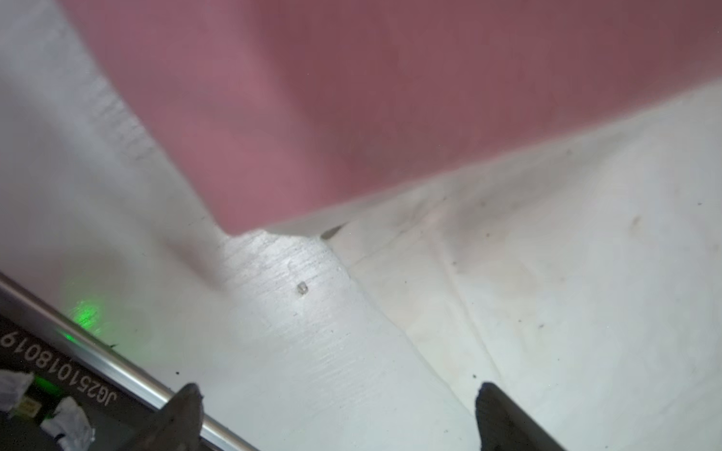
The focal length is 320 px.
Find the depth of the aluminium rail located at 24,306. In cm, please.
Approximately 9.9 cm
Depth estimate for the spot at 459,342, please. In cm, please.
Approximately 15.6 cm
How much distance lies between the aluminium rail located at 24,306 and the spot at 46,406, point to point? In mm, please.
Approximately 34 mm
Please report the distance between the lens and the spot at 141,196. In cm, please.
Approximately 9.2 cm
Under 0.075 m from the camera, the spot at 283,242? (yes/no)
No
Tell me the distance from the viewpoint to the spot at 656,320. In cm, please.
Approximately 18.0 cm
